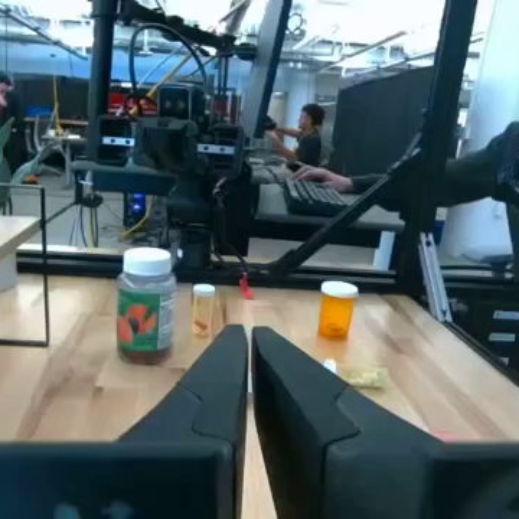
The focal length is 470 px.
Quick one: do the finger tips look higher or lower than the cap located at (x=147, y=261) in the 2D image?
Lower.
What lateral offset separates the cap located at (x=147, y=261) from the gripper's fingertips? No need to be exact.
Left by 8 cm.
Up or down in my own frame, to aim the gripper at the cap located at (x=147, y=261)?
Down.
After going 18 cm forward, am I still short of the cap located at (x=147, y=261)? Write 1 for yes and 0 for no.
1
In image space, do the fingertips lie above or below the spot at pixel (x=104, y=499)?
Above.
